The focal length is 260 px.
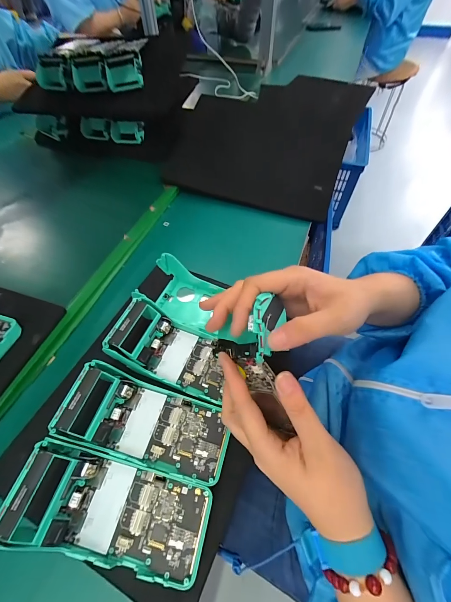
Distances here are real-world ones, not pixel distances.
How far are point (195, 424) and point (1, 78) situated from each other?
3.447 feet

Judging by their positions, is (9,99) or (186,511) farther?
(9,99)

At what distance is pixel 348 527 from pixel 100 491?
225 mm

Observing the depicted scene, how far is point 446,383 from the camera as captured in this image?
19.8 centimetres

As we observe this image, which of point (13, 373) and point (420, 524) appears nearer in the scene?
point (420, 524)

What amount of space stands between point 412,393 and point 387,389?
0.060 ft

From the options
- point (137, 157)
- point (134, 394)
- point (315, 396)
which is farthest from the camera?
point (137, 157)

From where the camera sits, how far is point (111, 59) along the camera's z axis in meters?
0.508

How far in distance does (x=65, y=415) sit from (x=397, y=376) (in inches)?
11.81

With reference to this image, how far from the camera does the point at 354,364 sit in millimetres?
361

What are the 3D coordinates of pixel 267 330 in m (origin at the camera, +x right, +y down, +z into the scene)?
(0.036, 0.025, 0.224)

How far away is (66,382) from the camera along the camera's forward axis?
1.098 ft

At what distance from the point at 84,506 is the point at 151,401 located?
10.9cm

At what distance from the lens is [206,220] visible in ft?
1.771

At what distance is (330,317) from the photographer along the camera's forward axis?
0.219 m

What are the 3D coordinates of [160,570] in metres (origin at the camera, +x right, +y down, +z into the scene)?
(-0.056, 0.235, 0.231)

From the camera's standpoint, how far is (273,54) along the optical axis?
0.969 metres

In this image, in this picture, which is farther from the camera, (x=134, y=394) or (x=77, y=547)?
(x=134, y=394)

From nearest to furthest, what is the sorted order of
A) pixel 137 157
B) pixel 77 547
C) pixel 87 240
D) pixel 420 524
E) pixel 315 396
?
pixel 420 524
pixel 77 547
pixel 315 396
pixel 137 157
pixel 87 240

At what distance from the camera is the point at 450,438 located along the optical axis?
0.180 metres

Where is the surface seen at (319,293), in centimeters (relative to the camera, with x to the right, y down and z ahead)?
(8.2, -0.7, 23.1)

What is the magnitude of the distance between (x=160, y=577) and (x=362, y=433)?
21.4 centimetres

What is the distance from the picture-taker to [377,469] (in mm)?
219
